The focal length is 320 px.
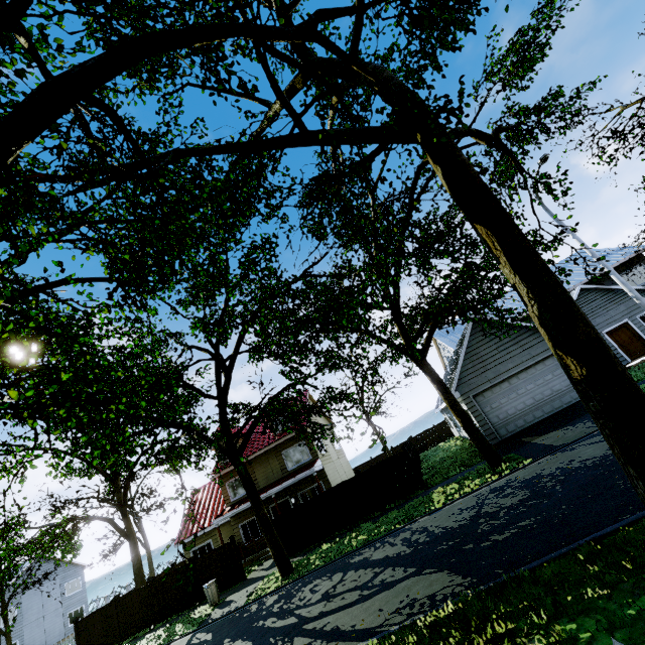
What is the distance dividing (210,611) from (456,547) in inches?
520

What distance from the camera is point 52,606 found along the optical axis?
3647 centimetres

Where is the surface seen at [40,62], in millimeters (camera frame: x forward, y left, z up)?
(5727, 5002, 4608)

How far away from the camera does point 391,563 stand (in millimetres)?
9250

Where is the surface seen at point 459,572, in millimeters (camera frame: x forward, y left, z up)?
(6812, -2885, -5290)

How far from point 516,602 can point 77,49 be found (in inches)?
748

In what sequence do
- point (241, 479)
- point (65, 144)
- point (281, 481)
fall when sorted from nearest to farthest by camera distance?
point (65, 144) < point (241, 479) < point (281, 481)

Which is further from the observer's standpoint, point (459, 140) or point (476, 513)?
point (459, 140)

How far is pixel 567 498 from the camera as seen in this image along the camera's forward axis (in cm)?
757

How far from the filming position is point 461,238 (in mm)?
16141

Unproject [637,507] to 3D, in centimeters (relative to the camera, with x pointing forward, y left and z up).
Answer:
(584, -571, -335)

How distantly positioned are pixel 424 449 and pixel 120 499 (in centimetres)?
2888

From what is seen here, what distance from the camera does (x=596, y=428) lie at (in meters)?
11.9

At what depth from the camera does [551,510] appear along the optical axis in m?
7.39

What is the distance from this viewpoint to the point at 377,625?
6.48 metres

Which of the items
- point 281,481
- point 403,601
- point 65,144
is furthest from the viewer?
point 281,481

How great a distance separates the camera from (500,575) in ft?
18.3

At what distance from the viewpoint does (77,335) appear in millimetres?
8484

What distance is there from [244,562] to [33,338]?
1928cm

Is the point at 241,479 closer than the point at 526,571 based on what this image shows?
No

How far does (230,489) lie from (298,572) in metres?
12.5

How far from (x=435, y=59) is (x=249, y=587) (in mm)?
20850

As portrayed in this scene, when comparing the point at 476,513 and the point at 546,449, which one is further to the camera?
the point at 546,449
